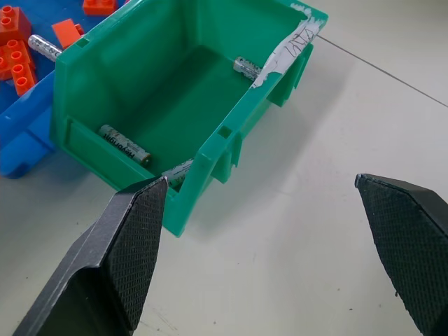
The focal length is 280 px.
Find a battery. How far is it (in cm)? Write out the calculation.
Position in the image: (109, 133)
Edges: (101, 128), (149, 162)
Span in the image = sqrt((149 - 101)**2 + (162 - 128)**2) = 59 px
True span ~ 5.0 cm
Depth = focal length * true span / span in the image = 280 * 5.0 / 59 = 23.7 cm
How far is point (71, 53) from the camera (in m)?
0.18
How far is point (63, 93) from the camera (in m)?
0.18
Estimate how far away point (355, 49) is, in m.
0.32
